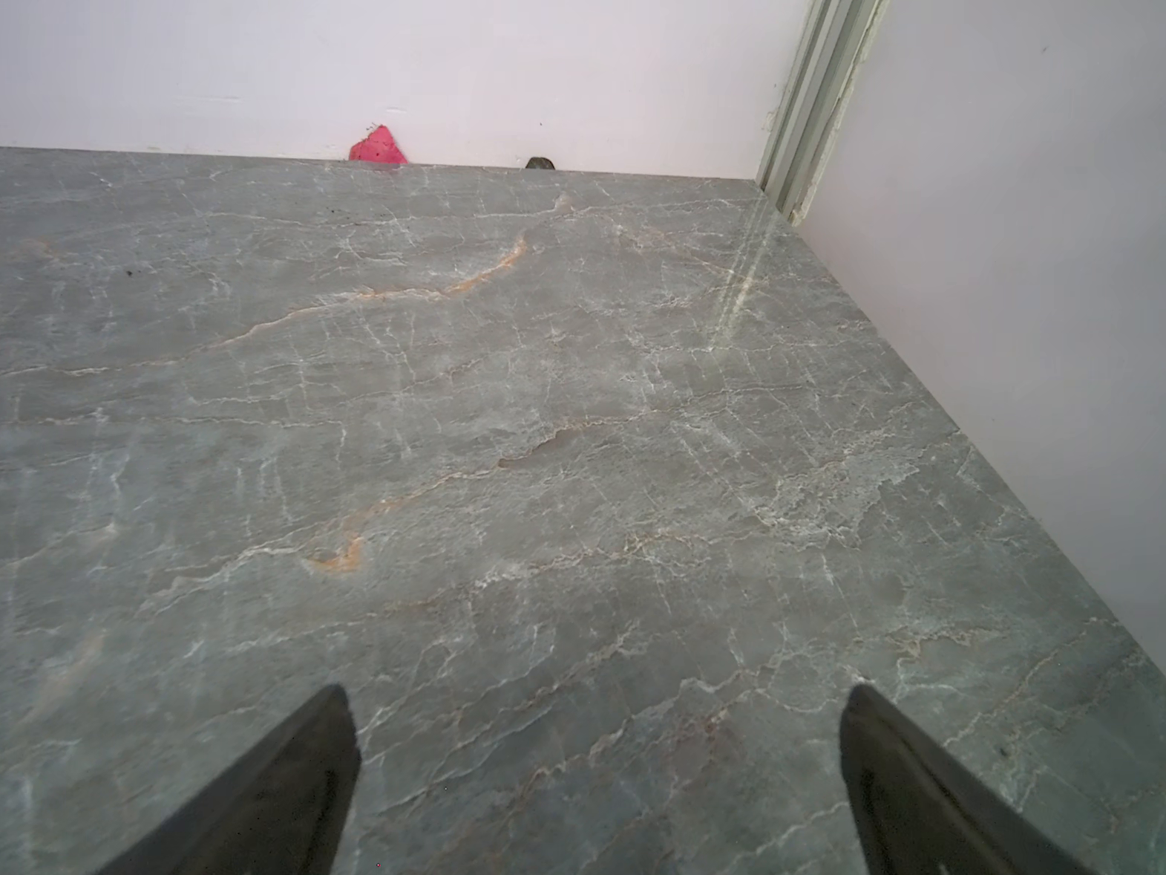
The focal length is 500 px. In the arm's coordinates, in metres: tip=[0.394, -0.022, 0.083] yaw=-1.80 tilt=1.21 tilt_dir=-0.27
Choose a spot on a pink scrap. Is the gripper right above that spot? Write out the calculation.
Pink scrap: pixel (378, 146)
Where the gripper would land: (567, 795)
Offset right in the image ≈ -0.160 m
Offset up in the image ≈ 0.375 m
Image right, in the arm's axes = (cos(yaw), sin(yaw)) = (cos(-1.80), sin(-1.80)) = (-0.227, -0.974)
Image up, in the arm's axes = (-sin(yaw), cos(yaw)) = (0.974, -0.227)
Move = offset right × image right + offset up × image up = -0.160 × (-0.227, -0.974) + 0.375 × (0.974, -0.227) = (0.402, 0.071) m
Target = tip + move = (0.394, -0.022) + (0.402, 0.071) = (0.796, 0.049) m
Length of the move = √(0.402² + 0.071²) = 0.408 m
Lined up (within 0.02 m)? 0.408 ≥ 0.02, so no
